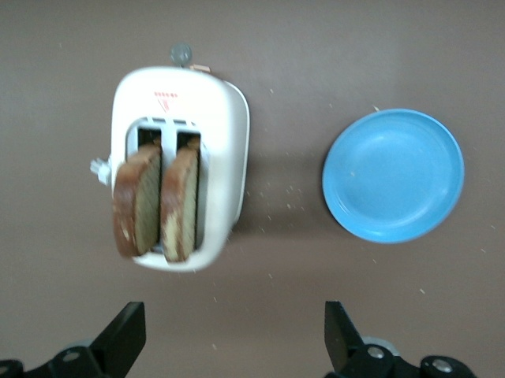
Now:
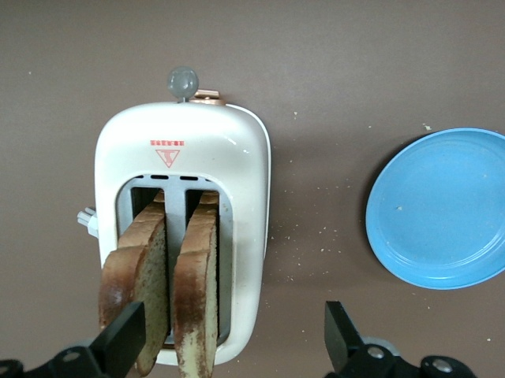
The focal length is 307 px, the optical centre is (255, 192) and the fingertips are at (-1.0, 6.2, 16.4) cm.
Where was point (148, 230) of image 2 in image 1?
[148, 154]
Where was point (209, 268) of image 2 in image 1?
[189, 180]
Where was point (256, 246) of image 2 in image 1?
[226, 176]
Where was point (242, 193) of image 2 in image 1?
[218, 135]
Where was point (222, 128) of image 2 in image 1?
[206, 86]
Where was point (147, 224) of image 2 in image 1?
[148, 150]
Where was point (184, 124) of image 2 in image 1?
[178, 81]
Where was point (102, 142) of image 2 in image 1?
[119, 93]
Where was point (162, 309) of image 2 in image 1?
[154, 220]
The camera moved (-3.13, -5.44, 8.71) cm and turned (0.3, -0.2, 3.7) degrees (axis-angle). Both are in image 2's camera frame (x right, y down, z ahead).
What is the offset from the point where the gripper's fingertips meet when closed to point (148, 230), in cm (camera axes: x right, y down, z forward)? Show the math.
Match in image 1: (148, 154)
Lens distortion: small
Corrected for the turn = (148, 154) rotated by (-0.3, 0.2, -3.7) degrees = (147, 163)
Shift in y = 163 - 230 = -67 px
Pixels from centre = 163 - 192 = -29 px
Depth = (focal length * move down - pixels from centre * move ahead) / shift = (307 * (-5.44) - (-29) * 8.71) / (-67) = (-1670.08 - (-252.59)) / (-67) = -1417.49 / (-67) = 21.2 cm
Right of the camera = (x - centre x) * depth / focal length = (148 - 255) * 21.2 / 307 = -7.4 cm
Down from the camera = (y - centre y) * depth / focal length = (230 - 192) * 21.2 / 307 = 2.6 cm
Offset = (right, down, depth) - fingertips = (-7.4, 2.6, 21.2) - (-1.0, 6.2, 16.4) = (-6.4, -3.6, 4.8) cm
Would the fingertips close on that exact spot? no
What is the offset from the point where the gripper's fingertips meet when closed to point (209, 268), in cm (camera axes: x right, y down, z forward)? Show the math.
Match in image 1: (189, 180)
Lens distortion: small
Corrected for the turn = (189, 180) rotated by (-0.3, 0.2, -3.7) degrees = (190, 186)
Shift in y = 186 - 268 = -82 px
Pixels from centre = 186 - 192 = -6 px
Depth = (focal length * move down - pixels from centre * move ahead) / shift = (307 * (-5.44) - (-6) * 8.71) / (-82) = (-1670.08 - (-52.26)) / (-82) = -1617.82 / (-82) = 19.7 cm
Right of the camera = (x - centre x) * depth / focal length = (209 - 255) * 19.7 / 307 = -3.0 cm
Down from the camera = (y - centre y) * depth / focal length = (268 - 192) * 19.7 / 307 = 4.9 cm
Offset = (right, down, depth) - fingertips = (-3.0, 4.9, 19.7) - (-1.0, 6.2, 16.4) = (-2.0, -1.3, 3.3) cm
Would the fingertips close on that exact spot? no
